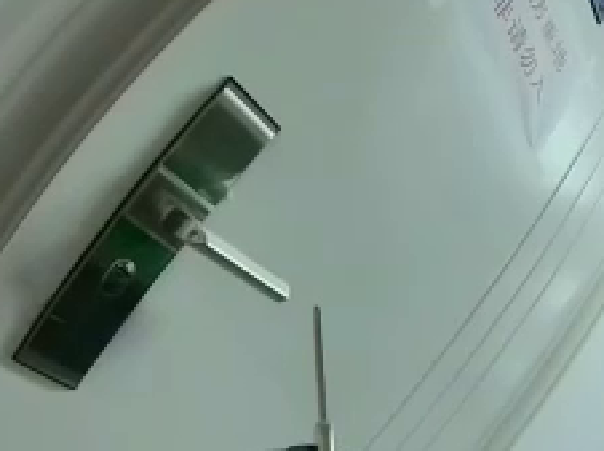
I'm curious how wide the lock plate is. Answer in millimetres. A rough figure will do. Digits only. -> 67
Estimate depth: the lock plate. Answer in millimetres. A rough figure will do. Digits only. -> 337
